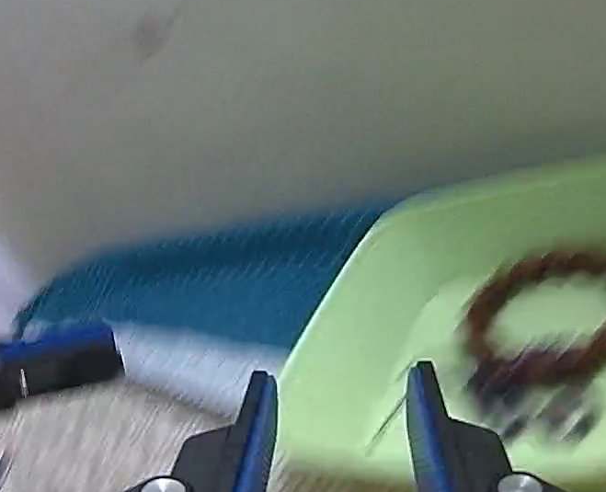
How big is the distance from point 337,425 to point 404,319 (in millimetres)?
81

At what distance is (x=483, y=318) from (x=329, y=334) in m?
0.08

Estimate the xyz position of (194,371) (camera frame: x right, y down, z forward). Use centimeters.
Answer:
(-7.8, 8.9, 38.9)

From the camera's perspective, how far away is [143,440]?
0.35 meters

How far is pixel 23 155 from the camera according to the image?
58.4 centimetres

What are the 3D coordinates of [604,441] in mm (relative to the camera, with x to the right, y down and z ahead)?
(115, 76, 185)

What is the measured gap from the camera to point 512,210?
0.909 ft

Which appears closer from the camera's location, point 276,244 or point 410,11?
point 410,11

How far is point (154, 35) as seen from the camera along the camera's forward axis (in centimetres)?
37.4

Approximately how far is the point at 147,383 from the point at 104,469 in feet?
0.26

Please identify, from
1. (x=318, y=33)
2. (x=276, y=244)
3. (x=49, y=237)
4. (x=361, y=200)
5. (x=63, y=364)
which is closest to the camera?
(x=63, y=364)

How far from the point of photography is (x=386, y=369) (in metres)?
0.30

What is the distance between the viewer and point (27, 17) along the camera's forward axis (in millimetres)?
425

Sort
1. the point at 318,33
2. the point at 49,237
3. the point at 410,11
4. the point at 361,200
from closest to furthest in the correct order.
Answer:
1. the point at 410,11
2. the point at 318,33
3. the point at 361,200
4. the point at 49,237

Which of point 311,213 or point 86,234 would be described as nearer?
point 311,213

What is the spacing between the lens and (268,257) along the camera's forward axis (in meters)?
0.45

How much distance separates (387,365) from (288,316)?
99 millimetres

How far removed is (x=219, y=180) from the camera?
0.45 metres

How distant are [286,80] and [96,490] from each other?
30.0 cm

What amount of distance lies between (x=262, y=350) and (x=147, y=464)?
0.11 m

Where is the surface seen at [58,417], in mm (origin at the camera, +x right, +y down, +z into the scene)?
(-216, 150, 444)

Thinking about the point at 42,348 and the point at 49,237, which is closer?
the point at 42,348

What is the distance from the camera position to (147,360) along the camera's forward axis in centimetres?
43.9
